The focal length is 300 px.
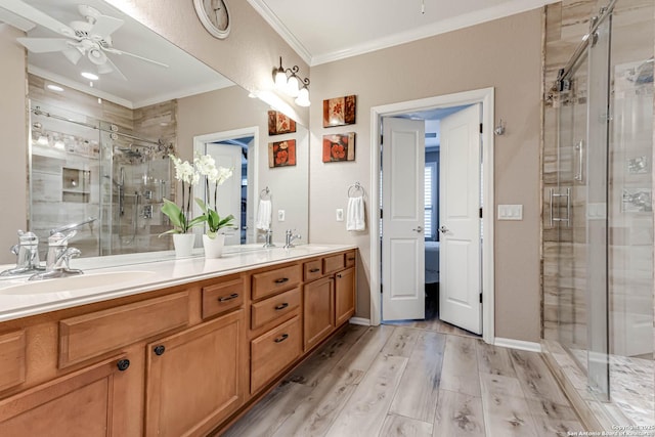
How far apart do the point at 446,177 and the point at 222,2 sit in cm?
238

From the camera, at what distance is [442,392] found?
175 cm

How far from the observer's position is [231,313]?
137 centimetres

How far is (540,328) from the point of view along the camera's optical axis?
2.31 metres

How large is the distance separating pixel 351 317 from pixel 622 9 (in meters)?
3.05

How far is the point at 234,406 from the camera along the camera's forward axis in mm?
1376

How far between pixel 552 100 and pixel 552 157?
433mm

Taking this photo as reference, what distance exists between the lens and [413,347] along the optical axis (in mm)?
2387

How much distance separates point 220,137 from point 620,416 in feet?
8.90

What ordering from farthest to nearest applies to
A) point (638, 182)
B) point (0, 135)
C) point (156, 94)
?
point (638, 182)
point (156, 94)
point (0, 135)

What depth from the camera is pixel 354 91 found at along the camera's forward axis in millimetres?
2982

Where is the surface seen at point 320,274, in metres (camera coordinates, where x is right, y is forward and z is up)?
(-0.05, 2.25, -0.42)

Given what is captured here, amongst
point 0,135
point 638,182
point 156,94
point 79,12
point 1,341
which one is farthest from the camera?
point 638,182

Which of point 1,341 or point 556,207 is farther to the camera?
point 556,207

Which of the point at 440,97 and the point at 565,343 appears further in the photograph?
the point at 440,97

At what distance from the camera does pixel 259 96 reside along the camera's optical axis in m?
2.44

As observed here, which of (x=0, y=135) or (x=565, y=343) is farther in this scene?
(x=565, y=343)

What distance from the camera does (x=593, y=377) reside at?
1705mm

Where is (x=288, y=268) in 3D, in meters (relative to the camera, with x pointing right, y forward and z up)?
(-0.24, 1.83, -0.31)

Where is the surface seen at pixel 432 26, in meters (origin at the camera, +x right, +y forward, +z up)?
(0.93, 2.65, 1.71)

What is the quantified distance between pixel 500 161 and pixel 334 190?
1.49 m

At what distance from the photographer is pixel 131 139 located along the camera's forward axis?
152 cm

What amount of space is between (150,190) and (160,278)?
755 millimetres
